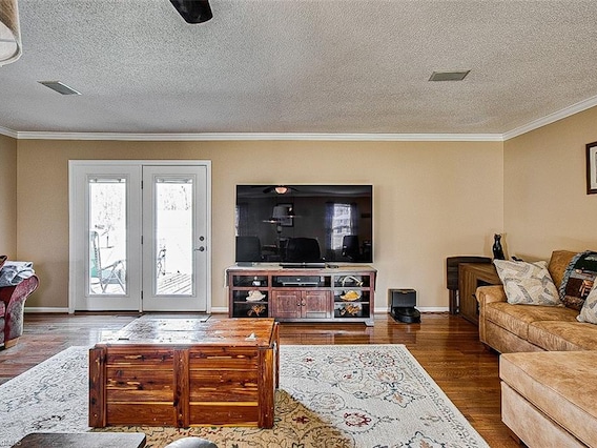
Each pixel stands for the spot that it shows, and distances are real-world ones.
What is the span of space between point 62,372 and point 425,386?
2.92 meters

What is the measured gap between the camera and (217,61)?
8.81 feet

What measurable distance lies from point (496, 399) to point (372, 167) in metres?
3.16

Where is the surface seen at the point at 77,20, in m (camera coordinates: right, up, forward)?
(-1.30, 1.20, 2.17)

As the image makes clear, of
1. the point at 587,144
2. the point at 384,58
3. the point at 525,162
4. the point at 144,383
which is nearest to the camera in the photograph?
the point at 144,383

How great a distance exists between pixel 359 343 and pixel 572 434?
221cm

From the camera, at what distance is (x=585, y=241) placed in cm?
345

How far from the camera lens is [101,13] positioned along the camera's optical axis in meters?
2.09

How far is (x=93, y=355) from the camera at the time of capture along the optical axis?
219 cm

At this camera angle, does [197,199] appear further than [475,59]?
Yes

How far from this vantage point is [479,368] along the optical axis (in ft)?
9.89

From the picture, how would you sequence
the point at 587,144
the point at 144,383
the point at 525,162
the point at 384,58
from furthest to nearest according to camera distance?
the point at 525,162, the point at 587,144, the point at 384,58, the point at 144,383

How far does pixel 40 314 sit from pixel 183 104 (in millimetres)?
3501

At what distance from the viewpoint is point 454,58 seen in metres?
2.57

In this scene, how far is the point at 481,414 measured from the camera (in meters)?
2.31

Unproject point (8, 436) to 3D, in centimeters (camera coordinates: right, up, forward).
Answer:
(-167, -123, 215)

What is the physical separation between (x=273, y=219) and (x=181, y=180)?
1.42 meters

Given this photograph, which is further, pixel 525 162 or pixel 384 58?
pixel 525 162

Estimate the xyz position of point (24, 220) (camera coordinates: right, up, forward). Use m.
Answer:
(-3.70, 0.05, 5.01)

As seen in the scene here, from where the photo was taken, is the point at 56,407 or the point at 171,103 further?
the point at 171,103

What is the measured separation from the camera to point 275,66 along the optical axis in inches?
109

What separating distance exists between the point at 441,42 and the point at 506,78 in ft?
3.19

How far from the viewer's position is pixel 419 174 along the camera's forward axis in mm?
4879
